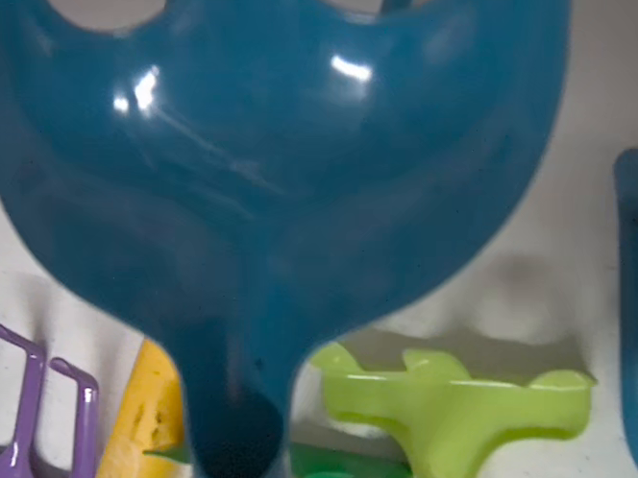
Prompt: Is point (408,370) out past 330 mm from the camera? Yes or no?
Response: No

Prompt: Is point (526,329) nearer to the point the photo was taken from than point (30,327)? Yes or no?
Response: Yes

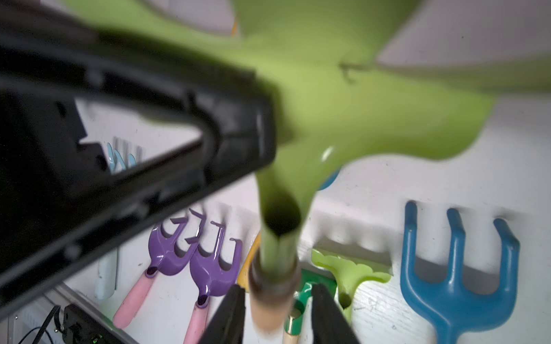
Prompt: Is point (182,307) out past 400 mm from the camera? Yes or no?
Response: No

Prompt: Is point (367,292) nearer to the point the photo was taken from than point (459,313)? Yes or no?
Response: No

